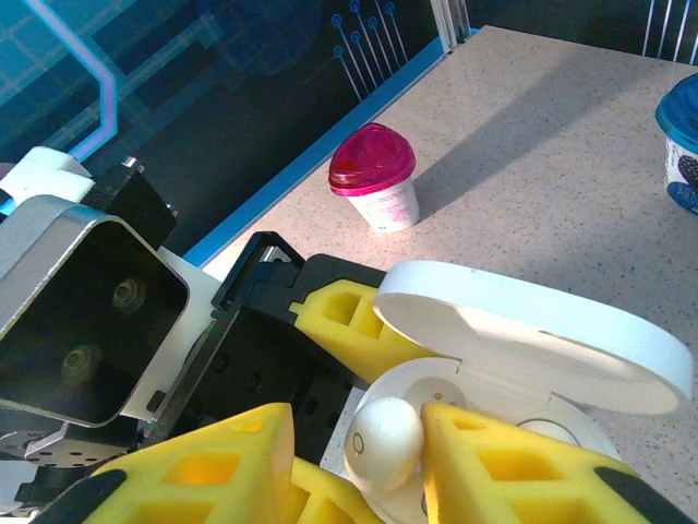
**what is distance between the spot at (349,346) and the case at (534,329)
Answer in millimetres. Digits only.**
63

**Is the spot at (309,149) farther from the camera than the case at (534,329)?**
Yes

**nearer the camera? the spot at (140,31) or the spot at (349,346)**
spot at (349,346)

